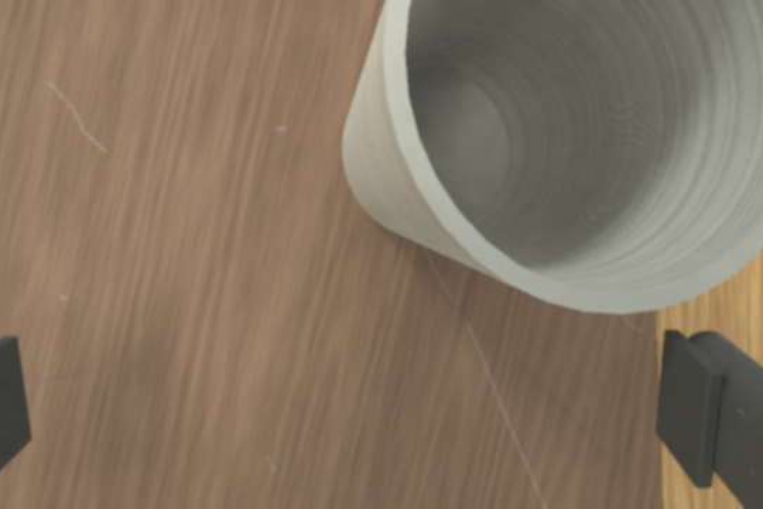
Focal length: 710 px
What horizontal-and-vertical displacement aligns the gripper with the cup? right 0.054 metres, up 0.035 metres
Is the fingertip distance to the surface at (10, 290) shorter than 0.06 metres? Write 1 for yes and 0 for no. 0
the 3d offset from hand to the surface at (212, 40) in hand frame left 0.039 metres, up 0.059 metres, forward 0.086 metres
